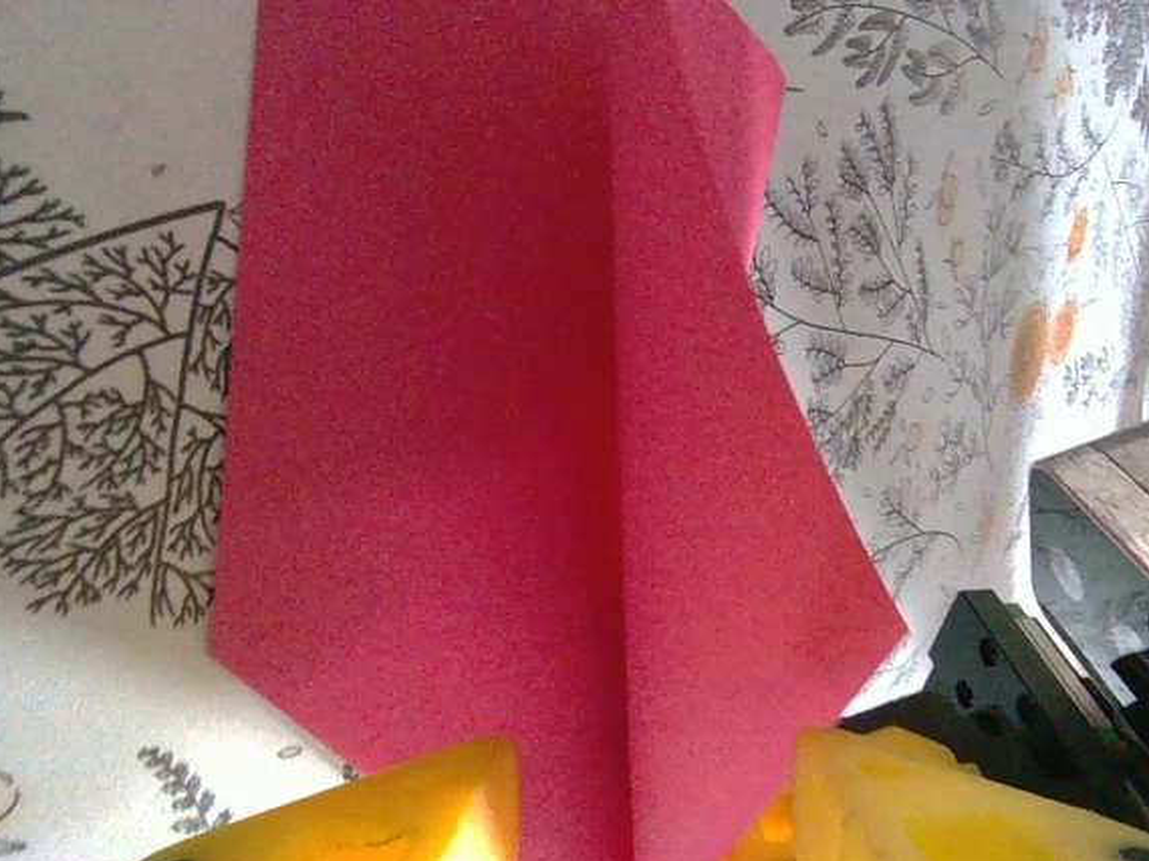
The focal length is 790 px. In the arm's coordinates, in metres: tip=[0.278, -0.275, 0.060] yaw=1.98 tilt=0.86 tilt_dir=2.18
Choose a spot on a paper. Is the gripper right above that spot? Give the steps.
Paper: at (535, 513)
Spot straight below the gripper: (463, 665)
Offset right in the image ~ 0.013 m
Offset up in the image ~ 0.022 m
Image right, in the arm's axes = (cos(yaw), sin(yaw)) = (cos(1.98), sin(1.98)) = (-0.398, 0.917)
Image up, in the arm's axes = (-sin(yaw), cos(yaw)) = (-0.917, -0.398)
Move = offset right * image right + offset up * image up = 0.013 * (-0.398, 0.917) + 0.022 * (-0.917, -0.398) = (-0.025, 0.003) m
Target = tip + move = (0.278, -0.275) + (-0.025, 0.003) = (0.253, -0.272) m
Distance to move = sqrt((-0.025)**2 + 0.003**2) = 0.025 m
Lined up (within 0.02 m)? 0.025 >= 0.02, so no
